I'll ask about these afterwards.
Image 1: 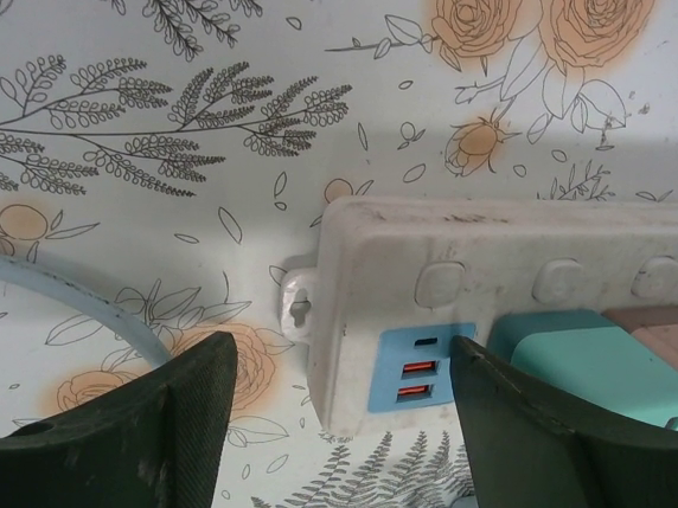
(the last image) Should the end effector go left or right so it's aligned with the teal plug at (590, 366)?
right
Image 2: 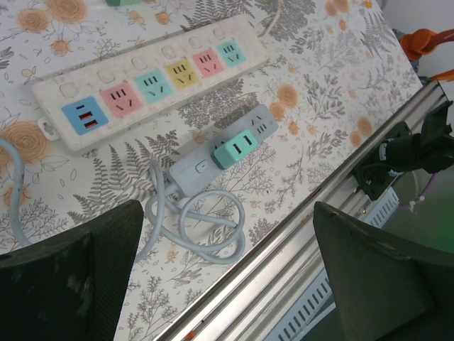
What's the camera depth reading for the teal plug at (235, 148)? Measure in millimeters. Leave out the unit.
313
